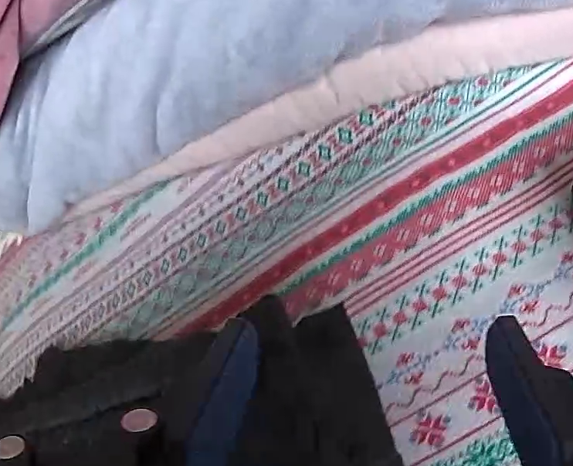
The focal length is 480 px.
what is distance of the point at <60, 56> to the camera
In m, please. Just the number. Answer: 0.380
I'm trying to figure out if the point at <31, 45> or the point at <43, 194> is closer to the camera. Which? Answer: point at <31, 45>
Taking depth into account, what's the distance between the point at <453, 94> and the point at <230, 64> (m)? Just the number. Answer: 0.162
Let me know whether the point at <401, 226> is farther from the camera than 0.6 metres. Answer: No.
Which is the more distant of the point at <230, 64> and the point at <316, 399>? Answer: point at <230, 64>
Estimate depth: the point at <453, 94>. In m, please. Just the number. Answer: 0.308
